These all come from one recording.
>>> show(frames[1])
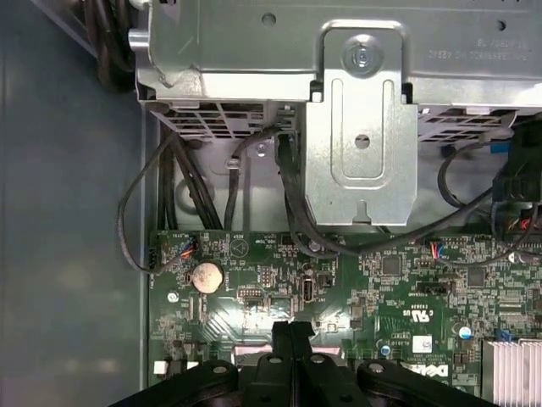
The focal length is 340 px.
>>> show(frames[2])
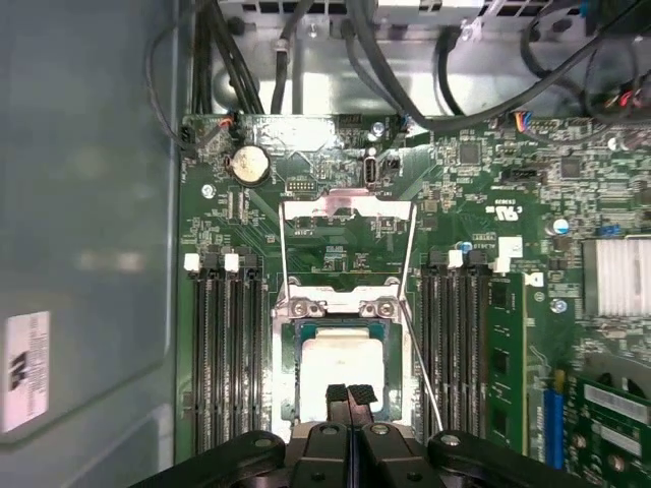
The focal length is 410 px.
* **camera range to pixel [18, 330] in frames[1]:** 11.2 cm
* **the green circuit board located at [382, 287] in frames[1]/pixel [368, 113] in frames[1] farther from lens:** The green circuit board located at [382, 287] in frames[1]
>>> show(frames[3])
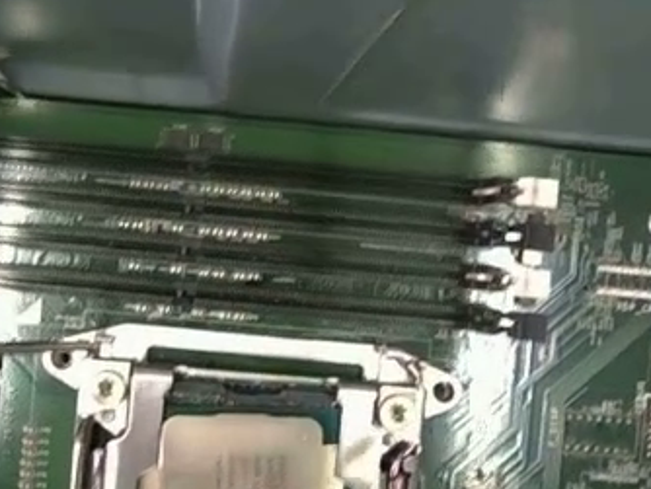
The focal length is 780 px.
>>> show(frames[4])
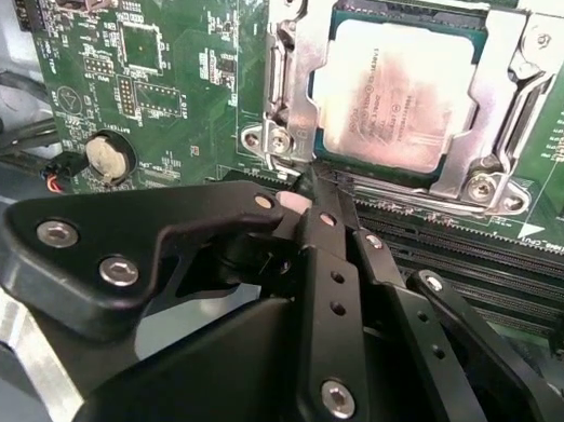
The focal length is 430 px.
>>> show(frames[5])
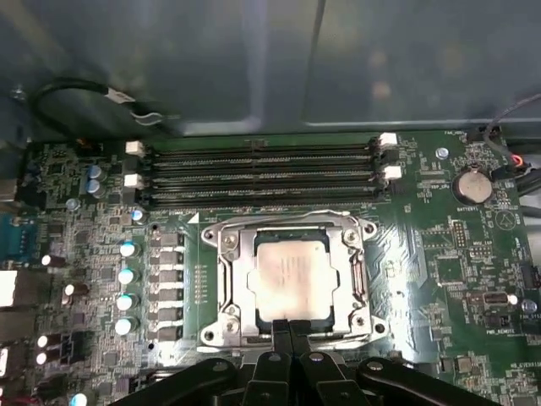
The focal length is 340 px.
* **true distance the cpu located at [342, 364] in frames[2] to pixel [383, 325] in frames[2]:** 3.0 cm
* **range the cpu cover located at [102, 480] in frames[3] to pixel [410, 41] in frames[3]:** 12.3 cm
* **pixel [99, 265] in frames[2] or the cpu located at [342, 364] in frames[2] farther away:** The cpu located at [342, 364] in frames[2]
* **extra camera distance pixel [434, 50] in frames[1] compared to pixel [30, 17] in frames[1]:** 2.6 cm
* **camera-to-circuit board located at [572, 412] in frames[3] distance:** 20.3 cm
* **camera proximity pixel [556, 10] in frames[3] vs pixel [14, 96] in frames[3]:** Pixel [556, 10] in frames[3]
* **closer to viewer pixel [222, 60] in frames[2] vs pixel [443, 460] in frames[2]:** Pixel [443, 460] in frames[2]
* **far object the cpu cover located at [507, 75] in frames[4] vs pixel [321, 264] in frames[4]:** The cpu cover located at [507, 75] in frames[4]
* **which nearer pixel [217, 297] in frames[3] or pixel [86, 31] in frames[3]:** Pixel [86, 31] in frames[3]
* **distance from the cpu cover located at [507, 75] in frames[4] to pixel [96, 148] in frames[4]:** 15.7 cm
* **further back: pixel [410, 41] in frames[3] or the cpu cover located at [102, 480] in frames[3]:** The cpu cover located at [102, 480] in frames[3]
